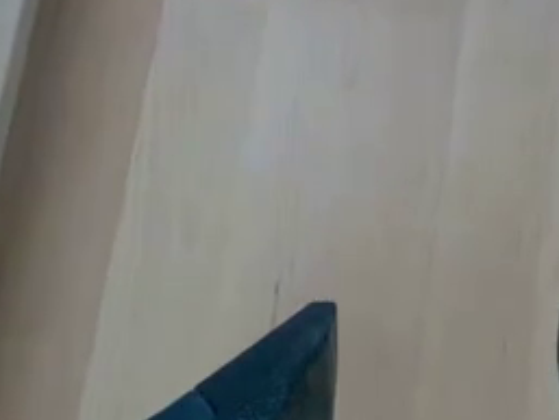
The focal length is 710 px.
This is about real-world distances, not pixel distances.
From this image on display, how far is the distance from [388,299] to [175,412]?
0.797ft

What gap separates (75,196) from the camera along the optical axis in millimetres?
323

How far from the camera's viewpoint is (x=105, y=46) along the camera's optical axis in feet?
1.092

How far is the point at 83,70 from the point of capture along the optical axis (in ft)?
1.089

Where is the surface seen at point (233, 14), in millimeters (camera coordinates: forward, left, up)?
(331, 20, 91)

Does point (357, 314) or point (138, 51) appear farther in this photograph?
point (138, 51)

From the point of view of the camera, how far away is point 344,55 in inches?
12.76

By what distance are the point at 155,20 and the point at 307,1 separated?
2.77 inches

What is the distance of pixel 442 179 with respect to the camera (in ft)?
1.025

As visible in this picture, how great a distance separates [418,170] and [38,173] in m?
0.168

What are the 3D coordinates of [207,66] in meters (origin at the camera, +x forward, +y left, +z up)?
(0.328, 0.031, 0.065)

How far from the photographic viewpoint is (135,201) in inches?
12.64

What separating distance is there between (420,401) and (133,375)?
0.403 feet

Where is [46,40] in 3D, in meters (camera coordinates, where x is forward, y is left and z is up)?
(0.335, 0.103, 0.077)

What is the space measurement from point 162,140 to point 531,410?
202 millimetres

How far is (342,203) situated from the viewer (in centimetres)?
31.4

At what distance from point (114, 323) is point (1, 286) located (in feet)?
0.166

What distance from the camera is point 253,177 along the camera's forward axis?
0.319 meters

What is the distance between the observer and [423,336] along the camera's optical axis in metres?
0.303

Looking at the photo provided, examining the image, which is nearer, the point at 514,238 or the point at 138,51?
the point at 514,238
